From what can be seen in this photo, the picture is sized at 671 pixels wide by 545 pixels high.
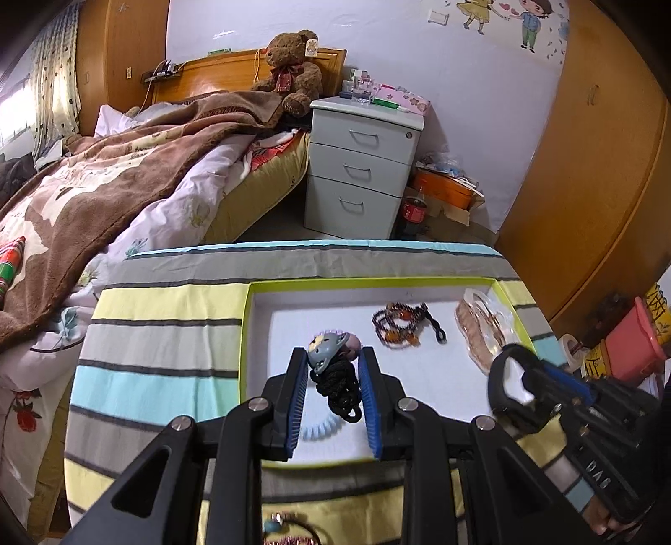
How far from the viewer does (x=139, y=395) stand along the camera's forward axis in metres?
0.16

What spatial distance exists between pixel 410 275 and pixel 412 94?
1021mm

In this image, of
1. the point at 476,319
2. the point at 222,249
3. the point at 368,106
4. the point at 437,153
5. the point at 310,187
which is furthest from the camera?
the point at 437,153

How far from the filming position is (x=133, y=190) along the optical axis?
1.567ft

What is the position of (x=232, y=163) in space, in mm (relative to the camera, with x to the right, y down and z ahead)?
(-279, -349, 624)

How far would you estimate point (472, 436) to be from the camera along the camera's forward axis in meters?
0.06

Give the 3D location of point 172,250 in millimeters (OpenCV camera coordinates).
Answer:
(-202, -48, 280)

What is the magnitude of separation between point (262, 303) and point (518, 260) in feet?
3.84

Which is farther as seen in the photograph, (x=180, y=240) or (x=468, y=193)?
(x=468, y=193)

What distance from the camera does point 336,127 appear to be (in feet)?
2.57

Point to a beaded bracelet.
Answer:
(399,325)

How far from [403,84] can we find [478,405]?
1.32m

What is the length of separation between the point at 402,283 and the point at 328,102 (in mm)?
828

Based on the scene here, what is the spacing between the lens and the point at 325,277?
0.911ft

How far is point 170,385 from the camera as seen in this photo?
0.574 feet

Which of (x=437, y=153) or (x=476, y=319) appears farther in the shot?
(x=437, y=153)

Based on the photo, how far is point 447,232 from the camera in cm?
114.3

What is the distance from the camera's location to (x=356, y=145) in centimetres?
81.4

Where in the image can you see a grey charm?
[329, 352]
